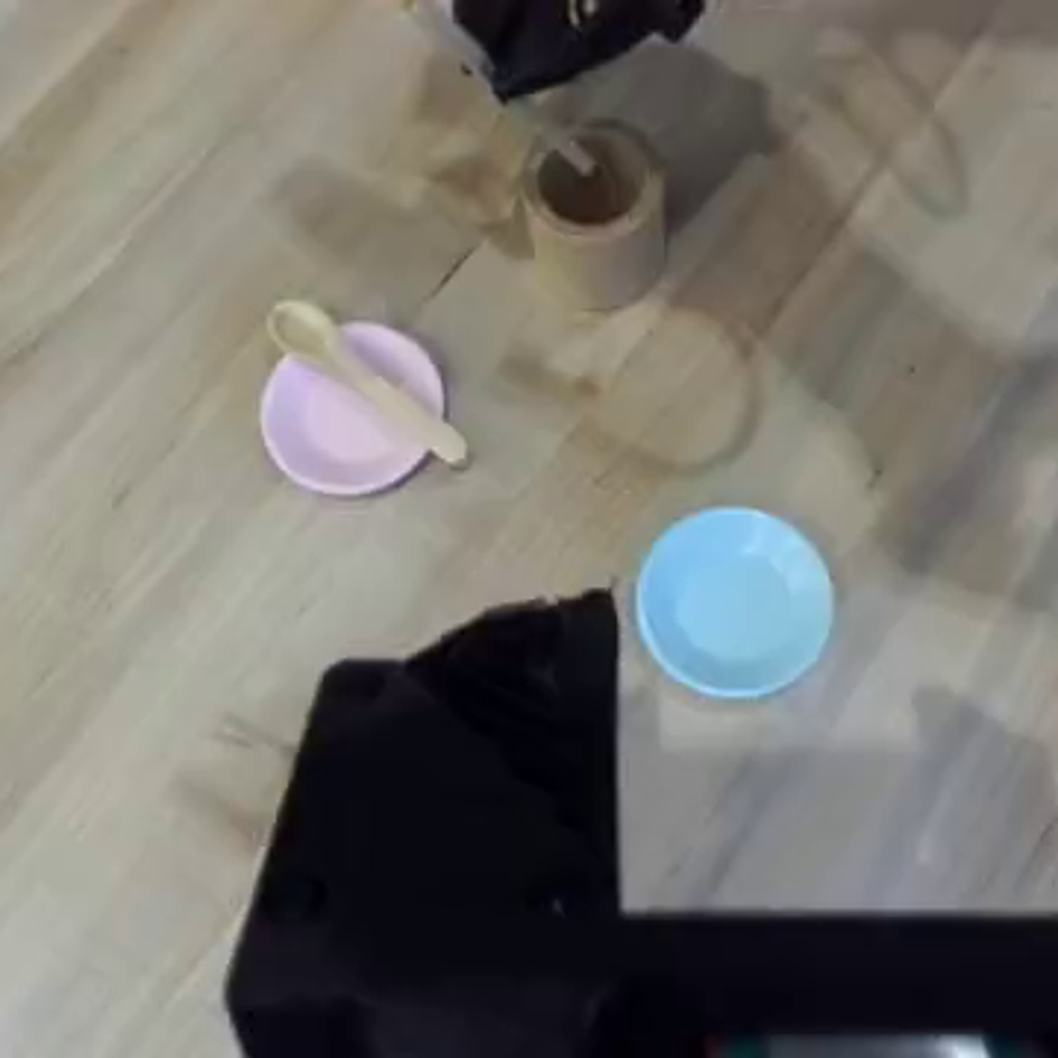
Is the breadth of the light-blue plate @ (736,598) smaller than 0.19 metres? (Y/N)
Y

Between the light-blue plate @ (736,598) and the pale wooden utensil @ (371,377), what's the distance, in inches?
roughly 7.1 inches

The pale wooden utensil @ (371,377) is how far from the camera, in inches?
It's 18.1 inches away.

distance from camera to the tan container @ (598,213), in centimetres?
Roughly 47.2 centimetres from the viewpoint.

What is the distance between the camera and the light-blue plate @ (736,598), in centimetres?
Looks like 43.7 centimetres.

